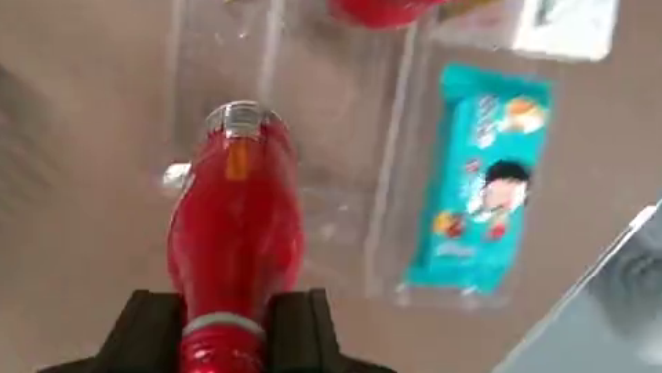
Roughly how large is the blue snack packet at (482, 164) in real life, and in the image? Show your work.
Real size ≈ 11.7 cm
Edges: (460, 289), (499, 73)
Size in pixels = √((499 - 460)² + (289 - 73)²) = 219 px
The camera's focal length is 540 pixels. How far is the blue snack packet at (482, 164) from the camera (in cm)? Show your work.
Depth = focal length · real size / size in pixels = 540 · 11.7 / 219 = 28.8 cm
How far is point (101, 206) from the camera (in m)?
0.47
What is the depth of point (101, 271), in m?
0.48
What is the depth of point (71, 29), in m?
0.43
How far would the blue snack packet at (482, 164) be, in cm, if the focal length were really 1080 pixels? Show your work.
Depth = focal length · real size / size in pixels = 1080 · 11.7 / 219 = 57.7 cm
